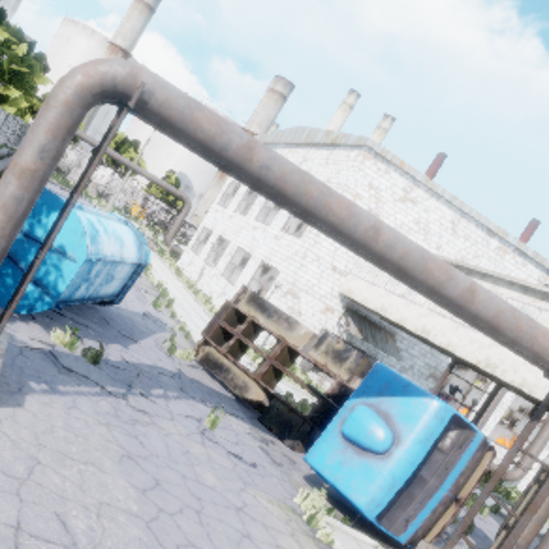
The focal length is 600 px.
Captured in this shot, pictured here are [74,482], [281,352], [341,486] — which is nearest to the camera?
[74,482]

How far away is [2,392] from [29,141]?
157 inches

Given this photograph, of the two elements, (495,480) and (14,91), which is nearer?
(495,480)

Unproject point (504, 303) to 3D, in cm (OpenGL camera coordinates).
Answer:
(367, -47, -1096)

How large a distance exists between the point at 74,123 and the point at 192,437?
23.7 ft

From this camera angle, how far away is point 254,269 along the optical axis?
110 ft

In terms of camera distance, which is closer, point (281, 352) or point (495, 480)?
point (495, 480)

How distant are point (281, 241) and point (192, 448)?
21.3m

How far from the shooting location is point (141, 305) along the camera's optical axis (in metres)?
22.9

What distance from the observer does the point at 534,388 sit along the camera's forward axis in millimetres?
19440

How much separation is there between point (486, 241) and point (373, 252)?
2477cm

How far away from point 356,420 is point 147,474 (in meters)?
5.28

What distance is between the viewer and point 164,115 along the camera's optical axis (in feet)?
27.2

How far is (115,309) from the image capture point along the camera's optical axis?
1947 centimetres

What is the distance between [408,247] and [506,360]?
12.2 metres

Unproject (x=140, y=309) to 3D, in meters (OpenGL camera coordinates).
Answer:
(-5.10, -1.30, -22.00)

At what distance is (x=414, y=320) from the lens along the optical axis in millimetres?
25148

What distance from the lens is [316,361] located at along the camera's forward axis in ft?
56.5

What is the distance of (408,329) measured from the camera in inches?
1027

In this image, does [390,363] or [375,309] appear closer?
[375,309]

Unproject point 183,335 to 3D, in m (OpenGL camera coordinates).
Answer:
(-3.49, -2.27, -22.22)

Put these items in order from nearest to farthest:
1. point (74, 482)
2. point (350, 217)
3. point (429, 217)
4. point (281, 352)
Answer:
point (74, 482) < point (350, 217) < point (281, 352) < point (429, 217)

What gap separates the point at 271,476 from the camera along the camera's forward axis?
13303 millimetres
